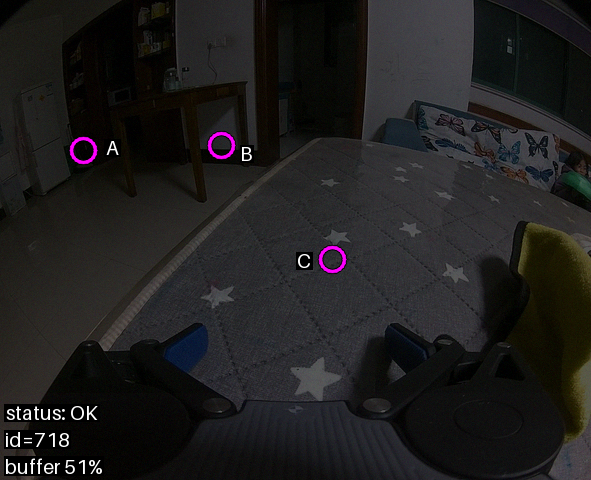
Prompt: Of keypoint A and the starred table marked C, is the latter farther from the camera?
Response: No

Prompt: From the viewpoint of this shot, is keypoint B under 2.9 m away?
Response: Yes

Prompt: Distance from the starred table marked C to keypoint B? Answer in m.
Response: Straight-line distance, keypoint B to the starred table marked C: 2.44 m.

